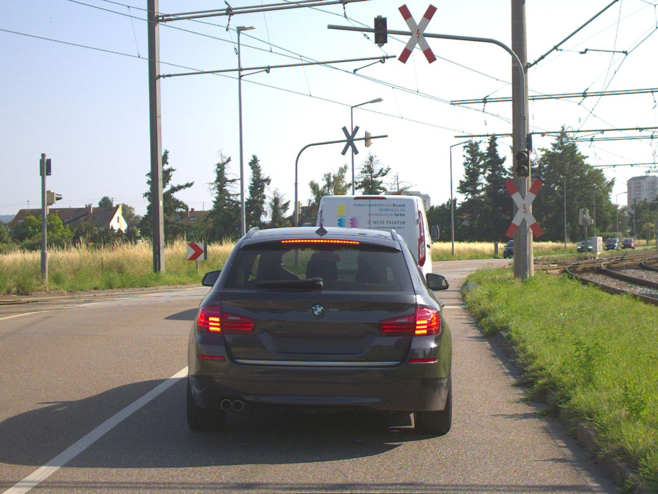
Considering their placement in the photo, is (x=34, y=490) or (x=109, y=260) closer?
(x=34, y=490)

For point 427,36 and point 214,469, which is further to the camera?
point 427,36

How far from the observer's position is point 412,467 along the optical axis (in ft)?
28.9

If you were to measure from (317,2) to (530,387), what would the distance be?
2599 centimetres

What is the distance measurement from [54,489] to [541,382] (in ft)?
19.8

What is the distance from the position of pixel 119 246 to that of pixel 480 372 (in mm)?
27794

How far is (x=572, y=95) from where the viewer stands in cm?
6075

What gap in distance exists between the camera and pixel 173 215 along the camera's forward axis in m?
39.9

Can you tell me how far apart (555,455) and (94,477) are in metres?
3.01

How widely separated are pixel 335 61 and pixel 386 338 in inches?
1140

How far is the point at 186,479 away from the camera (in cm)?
832

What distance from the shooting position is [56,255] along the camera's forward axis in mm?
41168

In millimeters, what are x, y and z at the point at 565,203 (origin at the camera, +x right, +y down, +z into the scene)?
(5005, -917, 29770)

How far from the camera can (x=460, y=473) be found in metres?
8.65

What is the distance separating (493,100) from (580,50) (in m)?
28.4

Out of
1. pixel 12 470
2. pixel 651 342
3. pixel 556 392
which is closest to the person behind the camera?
pixel 12 470

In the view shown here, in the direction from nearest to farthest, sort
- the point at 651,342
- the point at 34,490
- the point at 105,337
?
the point at 34,490 → the point at 651,342 → the point at 105,337

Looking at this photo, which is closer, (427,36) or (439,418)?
(439,418)

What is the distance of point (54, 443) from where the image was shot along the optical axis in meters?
9.66

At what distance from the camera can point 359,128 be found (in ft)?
196

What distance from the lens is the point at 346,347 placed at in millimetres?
9169

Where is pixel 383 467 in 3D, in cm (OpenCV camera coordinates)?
(34, 136, 880)

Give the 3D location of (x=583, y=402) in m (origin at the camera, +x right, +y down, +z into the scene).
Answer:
(1.93, 1.17, 10.66)
